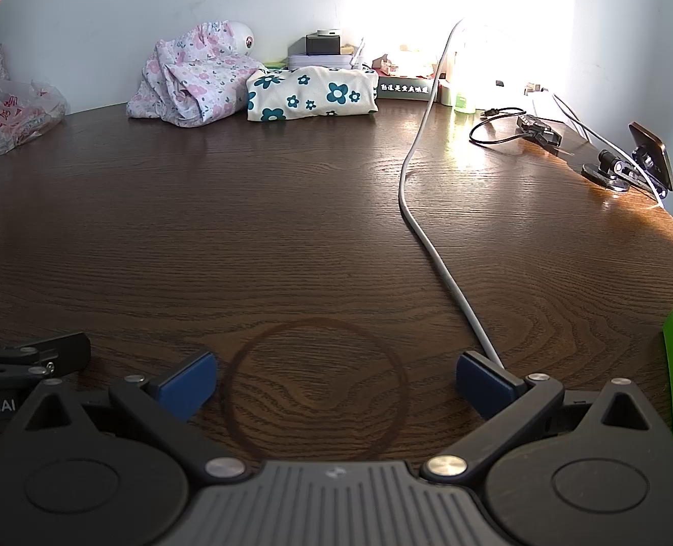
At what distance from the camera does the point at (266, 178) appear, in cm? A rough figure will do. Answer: About 31 cm.
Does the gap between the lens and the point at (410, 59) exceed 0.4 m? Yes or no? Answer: Yes.
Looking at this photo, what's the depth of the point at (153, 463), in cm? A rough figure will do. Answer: About 5 cm.
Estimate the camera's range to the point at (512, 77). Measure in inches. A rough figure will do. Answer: About 20 in.
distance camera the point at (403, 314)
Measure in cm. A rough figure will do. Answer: About 19 cm.
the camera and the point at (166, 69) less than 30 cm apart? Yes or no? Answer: No.
